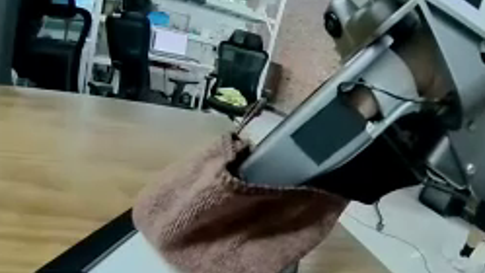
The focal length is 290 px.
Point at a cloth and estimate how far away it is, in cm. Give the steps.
Location: (232, 234)
Opposite edges: (187, 161), (291, 265)
Size in pixels = sqrt((291 - 187)^2 + (265 - 161)^2) = 147 px
True size ≈ 7.3 cm
Distance from the camera = focal length * true size / size in pixels = 290 * 7.3 / 147 = 14.4 cm
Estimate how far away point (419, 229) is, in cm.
220.5
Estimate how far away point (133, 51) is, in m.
1.653
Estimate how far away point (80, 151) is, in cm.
27.1
